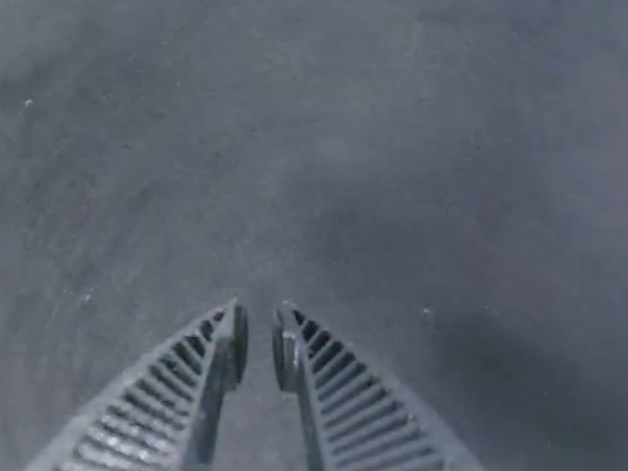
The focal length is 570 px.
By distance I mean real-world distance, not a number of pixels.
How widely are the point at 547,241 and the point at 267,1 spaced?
12.9 cm

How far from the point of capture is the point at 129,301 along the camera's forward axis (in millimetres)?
187

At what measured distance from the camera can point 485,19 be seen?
0.20m

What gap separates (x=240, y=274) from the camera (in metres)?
0.19

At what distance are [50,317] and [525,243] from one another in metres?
0.16

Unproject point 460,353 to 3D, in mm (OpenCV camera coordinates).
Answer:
(45, 36, 176)

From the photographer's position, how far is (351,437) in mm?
91

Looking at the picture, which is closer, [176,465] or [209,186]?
[176,465]

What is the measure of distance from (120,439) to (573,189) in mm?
156

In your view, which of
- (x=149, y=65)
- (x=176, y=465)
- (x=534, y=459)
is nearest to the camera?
(x=176, y=465)

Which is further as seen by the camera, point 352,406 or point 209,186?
point 209,186

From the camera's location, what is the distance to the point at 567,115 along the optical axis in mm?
191

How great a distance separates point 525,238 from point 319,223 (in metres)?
0.07

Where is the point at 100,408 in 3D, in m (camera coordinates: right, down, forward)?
(-0.035, 0.028, 0.091)

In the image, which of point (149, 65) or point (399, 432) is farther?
point (149, 65)

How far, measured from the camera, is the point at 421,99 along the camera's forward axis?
196 millimetres

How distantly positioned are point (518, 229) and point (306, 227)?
0.221 ft

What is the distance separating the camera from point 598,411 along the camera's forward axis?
0.17m

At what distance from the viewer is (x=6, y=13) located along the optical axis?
0.22m

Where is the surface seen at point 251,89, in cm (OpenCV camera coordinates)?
(-2.2, -5.2, 20.2)

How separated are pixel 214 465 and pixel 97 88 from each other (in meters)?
0.14

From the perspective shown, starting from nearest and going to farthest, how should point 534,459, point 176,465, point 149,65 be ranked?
1. point 176,465
2. point 534,459
3. point 149,65

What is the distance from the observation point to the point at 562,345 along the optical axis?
0.17 metres
